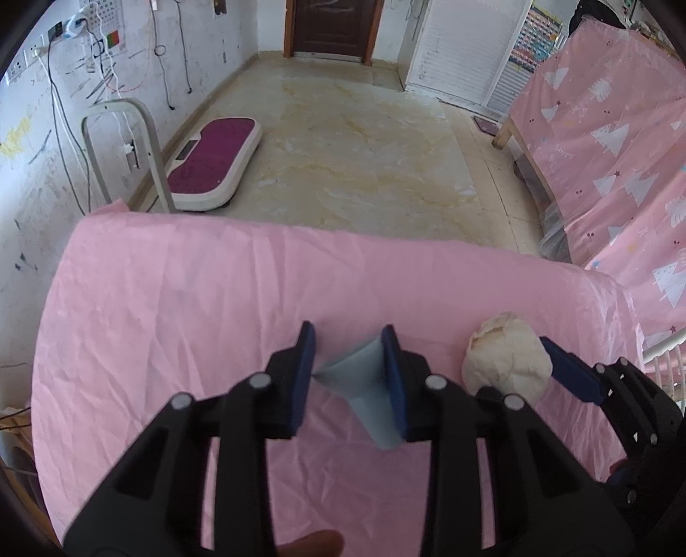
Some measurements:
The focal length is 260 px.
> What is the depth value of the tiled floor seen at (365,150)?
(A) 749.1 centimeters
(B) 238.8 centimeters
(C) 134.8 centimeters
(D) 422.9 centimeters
(C) 134.8 centimeters
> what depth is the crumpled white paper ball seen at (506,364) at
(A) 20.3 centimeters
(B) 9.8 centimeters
(B) 9.8 centimeters
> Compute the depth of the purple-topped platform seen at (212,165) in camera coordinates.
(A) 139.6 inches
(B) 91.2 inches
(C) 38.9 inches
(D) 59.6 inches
(C) 38.9 inches
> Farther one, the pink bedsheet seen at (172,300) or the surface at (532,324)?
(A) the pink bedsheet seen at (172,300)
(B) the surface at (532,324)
(B) the surface at (532,324)
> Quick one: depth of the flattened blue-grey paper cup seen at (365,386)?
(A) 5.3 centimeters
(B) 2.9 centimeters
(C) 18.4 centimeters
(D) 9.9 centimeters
(D) 9.9 centimeters
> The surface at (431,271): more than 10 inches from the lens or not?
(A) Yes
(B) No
(B) No
